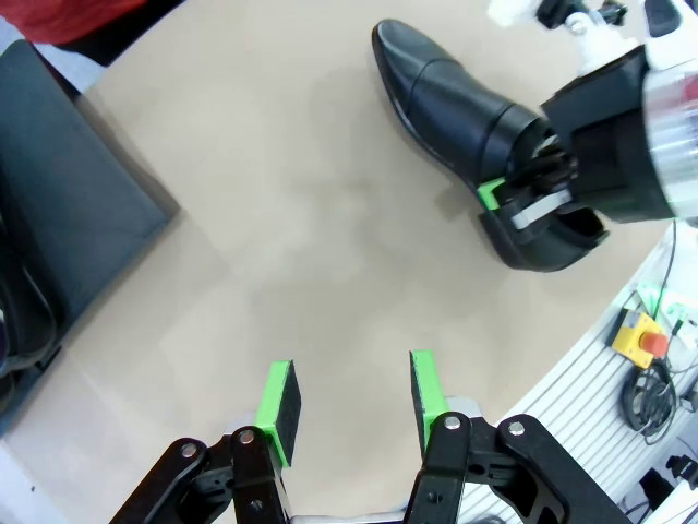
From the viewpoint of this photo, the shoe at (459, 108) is 0.297 metres away.
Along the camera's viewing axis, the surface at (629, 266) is 0.415 metres out.
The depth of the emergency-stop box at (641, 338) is 0.506 metres.
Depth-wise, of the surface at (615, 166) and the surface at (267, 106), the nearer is the surface at (615, 166).
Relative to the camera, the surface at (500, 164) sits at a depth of 0.285 metres.
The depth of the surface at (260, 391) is 0.389 metres.
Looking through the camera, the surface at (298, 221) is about 0.378 metres away.
